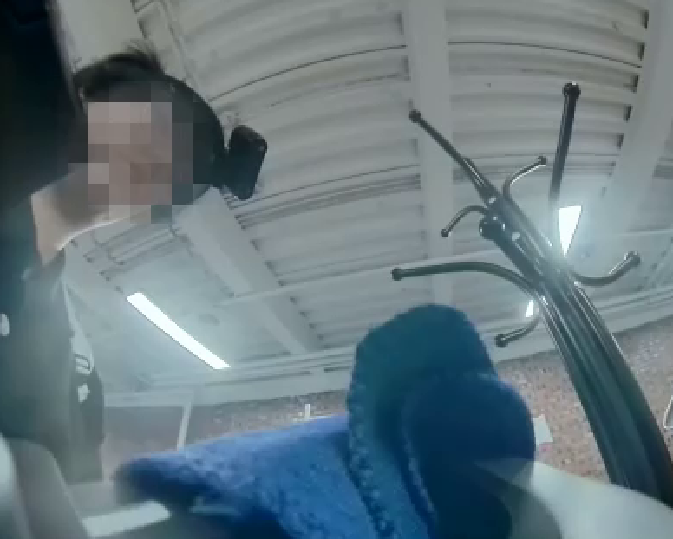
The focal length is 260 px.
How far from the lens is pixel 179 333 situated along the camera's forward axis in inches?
87.08

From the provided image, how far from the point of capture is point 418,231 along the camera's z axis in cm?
213.6

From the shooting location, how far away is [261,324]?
9.750 ft

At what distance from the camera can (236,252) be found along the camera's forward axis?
6.843ft

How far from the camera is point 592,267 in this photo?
1969 mm

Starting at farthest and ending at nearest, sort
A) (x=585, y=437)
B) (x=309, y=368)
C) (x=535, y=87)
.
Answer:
(x=309, y=368) > (x=585, y=437) > (x=535, y=87)

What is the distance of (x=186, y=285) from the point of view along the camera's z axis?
2.688 meters

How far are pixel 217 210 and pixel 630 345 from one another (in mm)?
4538

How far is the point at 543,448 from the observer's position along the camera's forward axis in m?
1.641

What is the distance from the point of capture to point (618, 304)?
1.922 m

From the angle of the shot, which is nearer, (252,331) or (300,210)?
(300,210)

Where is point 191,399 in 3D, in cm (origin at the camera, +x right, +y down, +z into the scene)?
(-219.0, 178.5, 348.1)

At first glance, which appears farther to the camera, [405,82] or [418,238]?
[418,238]

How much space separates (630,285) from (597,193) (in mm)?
1976

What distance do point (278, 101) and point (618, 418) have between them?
1944 mm

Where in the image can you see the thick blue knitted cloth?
(365, 475)

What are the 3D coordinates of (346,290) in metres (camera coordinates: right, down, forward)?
(0.093, 0.209, 2.678)

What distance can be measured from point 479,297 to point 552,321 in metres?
2.792
